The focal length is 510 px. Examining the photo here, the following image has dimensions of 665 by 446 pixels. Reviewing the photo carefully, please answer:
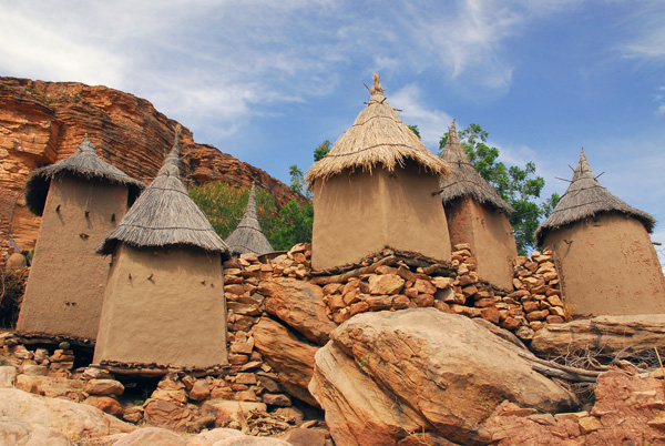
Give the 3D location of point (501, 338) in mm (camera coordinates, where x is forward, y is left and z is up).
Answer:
(7152, -2355, -1614)

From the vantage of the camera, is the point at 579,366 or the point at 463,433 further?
the point at 579,366

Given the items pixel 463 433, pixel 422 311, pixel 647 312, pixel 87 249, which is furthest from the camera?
pixel 87 249

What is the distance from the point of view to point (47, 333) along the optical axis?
9875 millimetres

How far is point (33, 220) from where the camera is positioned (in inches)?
814

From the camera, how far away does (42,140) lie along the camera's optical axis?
72.3ft

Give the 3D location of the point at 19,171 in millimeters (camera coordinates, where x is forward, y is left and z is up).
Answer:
(21156, 12905, 2124)

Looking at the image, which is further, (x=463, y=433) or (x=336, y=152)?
(x=336, y=152)

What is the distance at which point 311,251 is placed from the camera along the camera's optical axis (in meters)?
8.96

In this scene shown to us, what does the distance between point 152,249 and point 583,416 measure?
691cm

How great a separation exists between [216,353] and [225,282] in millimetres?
1344

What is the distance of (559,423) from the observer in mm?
5168

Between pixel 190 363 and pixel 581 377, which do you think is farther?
pixel 190 363

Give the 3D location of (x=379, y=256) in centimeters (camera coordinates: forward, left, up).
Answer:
(773, -71, -51)

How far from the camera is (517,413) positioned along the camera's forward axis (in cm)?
539

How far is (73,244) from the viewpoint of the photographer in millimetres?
10633

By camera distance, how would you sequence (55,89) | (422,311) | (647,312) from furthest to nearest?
1. (55,89)
2. (647,312)
3. (422,311)

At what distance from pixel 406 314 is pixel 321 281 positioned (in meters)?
2.18

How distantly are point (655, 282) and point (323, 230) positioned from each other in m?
5.59

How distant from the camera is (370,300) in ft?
24.1

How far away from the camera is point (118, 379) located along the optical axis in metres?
8.12

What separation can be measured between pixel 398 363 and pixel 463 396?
819mm

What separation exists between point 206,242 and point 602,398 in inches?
255
